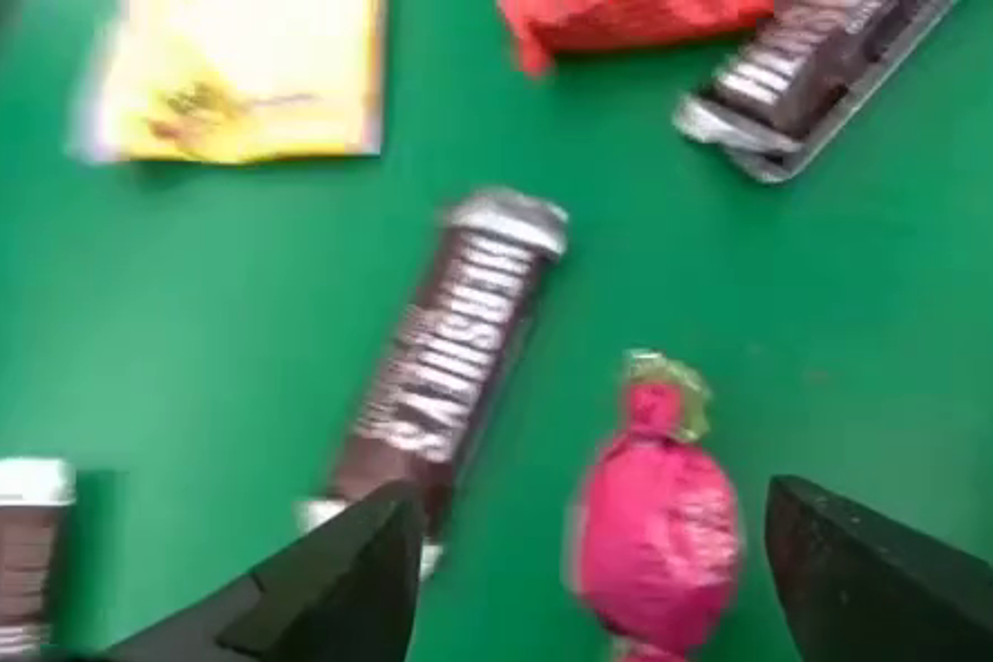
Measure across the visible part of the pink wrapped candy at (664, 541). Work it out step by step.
True size ≈ 3.0 cm
Edges: (571, 541), (739, 541)
Size in the image = 739 - 571 = 168 px
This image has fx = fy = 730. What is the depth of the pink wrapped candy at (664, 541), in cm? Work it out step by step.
Depth = focal length · true size / size in the image = 730 · 3.0 / 168 = 13.0 cm
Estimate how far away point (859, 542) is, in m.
0.081
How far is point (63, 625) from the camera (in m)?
0.172
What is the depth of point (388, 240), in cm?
17.9
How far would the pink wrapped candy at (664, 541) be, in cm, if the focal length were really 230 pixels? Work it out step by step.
Depth = focal length · true size / size in the image = 230 · 3.0 / 168 = 4.1 cm
